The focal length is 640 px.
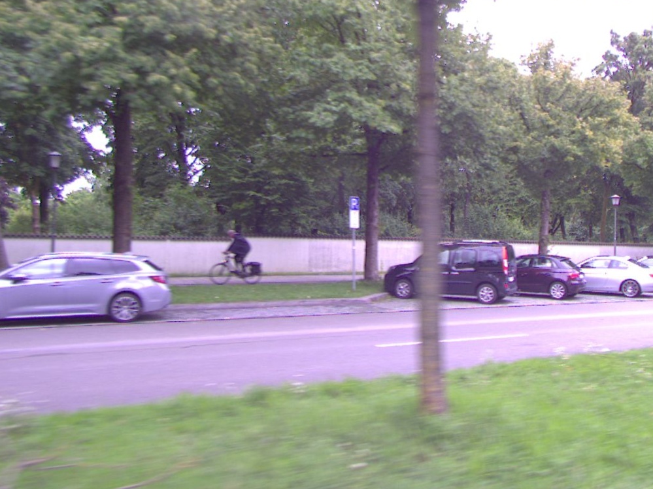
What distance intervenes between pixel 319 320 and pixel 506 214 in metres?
38.0

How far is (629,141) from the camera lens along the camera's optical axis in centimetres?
2684

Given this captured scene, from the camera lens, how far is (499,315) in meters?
13.9

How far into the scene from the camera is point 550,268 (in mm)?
20643

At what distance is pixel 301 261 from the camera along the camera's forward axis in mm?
32866

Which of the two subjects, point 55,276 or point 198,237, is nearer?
point 55,276

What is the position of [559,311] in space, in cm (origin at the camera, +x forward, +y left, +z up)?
(1454, -548, -152)

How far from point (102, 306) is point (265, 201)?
60.1 feet

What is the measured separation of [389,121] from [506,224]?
80.9 feet

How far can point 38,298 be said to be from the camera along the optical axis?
14.1 meters

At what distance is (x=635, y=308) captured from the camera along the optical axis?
15.2 metres

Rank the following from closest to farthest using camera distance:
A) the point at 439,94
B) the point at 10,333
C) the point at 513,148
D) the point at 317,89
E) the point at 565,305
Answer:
the point at 10,333
the point at 565,305
the point at 439,94
the point at 317,89
the point at 513,148

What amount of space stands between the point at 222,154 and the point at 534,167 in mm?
15293

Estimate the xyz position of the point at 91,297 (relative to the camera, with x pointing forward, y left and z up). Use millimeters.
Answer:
(14480, 4870, -1071)

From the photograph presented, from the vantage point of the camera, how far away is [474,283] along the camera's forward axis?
755 inches

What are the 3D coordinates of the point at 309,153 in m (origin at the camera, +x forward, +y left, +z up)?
(24.01, 0.56, 3.25)

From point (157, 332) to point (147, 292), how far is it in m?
3.45

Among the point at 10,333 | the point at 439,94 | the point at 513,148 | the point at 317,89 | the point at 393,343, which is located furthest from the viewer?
the point at 513,148

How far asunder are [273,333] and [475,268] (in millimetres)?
9675

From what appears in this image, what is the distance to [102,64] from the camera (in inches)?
552

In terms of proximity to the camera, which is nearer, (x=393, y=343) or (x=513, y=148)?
(x=393, y=343)

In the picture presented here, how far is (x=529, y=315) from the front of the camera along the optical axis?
44.9 ft
